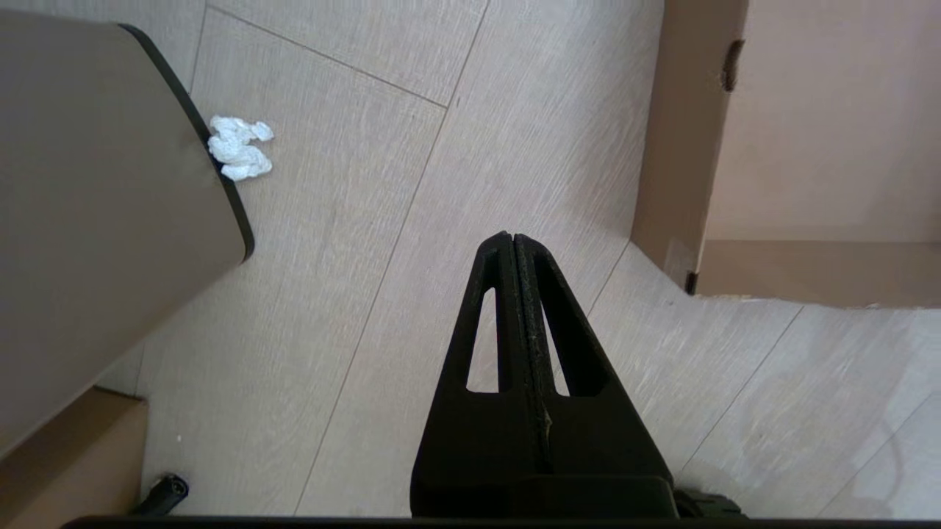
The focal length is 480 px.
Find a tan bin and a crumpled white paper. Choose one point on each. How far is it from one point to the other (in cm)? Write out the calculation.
Tan bin: at (95, 213), depth ≈ 27.9 cm
Crumpled white paper: at (236, 146), depth ≈ 39.8 cm
Difference across the image ≈ 7.4 cm
Depth difference = 39.8 - 27.9 = 11.9 cm
Distance = √(difference across the image² + depth difference²) = √(7.4² + 11.9²) = 14.0 cm
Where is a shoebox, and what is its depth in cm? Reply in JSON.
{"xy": [677, 146], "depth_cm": 35.4}
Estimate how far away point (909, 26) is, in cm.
38.3
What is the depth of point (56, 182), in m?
0.260
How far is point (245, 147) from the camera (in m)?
0.401
